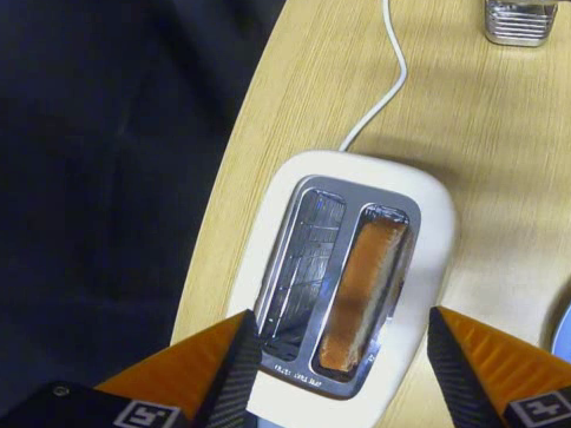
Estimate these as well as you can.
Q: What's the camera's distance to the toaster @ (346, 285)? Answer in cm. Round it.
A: It's 22 cm away.
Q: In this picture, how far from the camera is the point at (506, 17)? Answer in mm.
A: Looks like 287 mm.
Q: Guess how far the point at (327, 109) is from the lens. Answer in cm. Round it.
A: Roughly 43 cm.
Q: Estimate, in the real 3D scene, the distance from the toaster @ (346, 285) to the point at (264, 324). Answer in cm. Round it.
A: Roughly 7 cm in a straight line.
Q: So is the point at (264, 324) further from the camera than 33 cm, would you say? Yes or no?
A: No.
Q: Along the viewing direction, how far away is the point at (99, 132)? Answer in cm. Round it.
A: Estimated at 62 cm.
